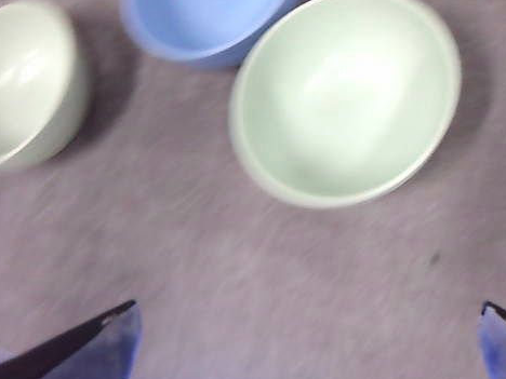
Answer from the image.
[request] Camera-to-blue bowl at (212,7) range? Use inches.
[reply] 15.6
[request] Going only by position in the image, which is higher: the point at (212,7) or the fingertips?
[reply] the point at (212,7)
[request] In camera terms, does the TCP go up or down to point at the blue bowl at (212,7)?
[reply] up
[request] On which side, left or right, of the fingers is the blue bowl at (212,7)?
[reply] left
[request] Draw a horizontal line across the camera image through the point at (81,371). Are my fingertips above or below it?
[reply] above
